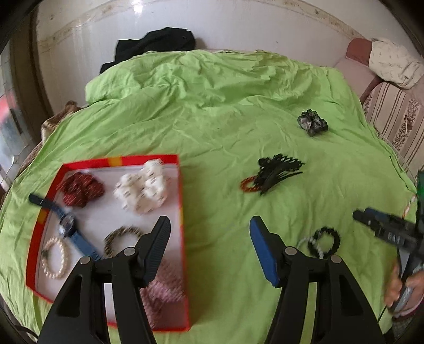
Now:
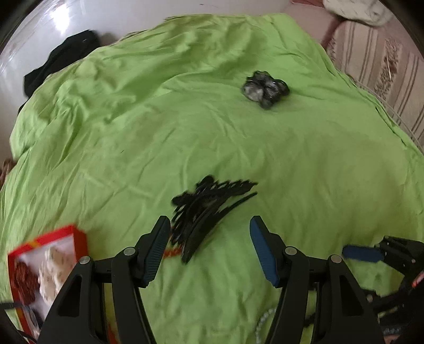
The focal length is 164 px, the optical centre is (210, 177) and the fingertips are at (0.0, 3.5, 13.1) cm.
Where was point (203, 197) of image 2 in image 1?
[276, 164]
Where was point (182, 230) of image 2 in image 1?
[263, 176]
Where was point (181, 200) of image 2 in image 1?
[264, 161]
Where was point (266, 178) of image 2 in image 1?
[307, 169]
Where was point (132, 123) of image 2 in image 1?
[224, 114]
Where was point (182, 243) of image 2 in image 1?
[259, 185]
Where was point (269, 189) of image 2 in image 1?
[308, 174]
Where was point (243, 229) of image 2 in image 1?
[294, 187]
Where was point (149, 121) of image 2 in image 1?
[236, 118]
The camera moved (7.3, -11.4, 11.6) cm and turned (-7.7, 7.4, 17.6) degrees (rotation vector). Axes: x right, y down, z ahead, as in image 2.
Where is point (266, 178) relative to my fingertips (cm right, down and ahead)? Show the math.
Match in image 1: (307, 169)
Lens distortion: too large to triangulate
Estimated depth ≈ 20.0 cm
Right of the camera ≈ 7.1 cm
Down from the camera ≈ 0.1 cm
From the fingertips = (right, down, depth) − fingertips = (7.1, 0.1, 20.0) − (0.0, 3.5, 13.1) = (7.1, -3.4, 6.9) cm
Would closing now pinch that exact spot? no
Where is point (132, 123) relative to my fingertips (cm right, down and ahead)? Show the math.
Match in image 1: (224, 114)
Lens distortion: too large to triangulate
Estimated depth ≈ 27.2 cm
Right of the camera ≈ -14.9 cm
Down from the camera ≈ -10.2 cm
From the fingertips = (right, down, depth) − fingertips = (-14.9, -10.2, 27.2) − (0.0, 3.5, 13.1) = (-14.9, -13.7, 14.1) cm
Would closing now pinch that exact spot? no
